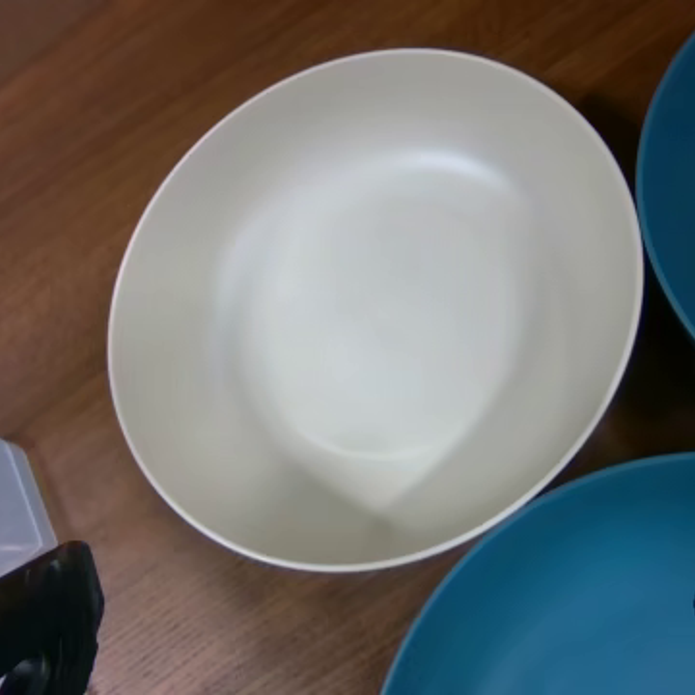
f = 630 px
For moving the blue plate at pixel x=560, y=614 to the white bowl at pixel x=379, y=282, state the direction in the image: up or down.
up
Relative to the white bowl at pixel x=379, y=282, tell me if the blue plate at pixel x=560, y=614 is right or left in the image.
right
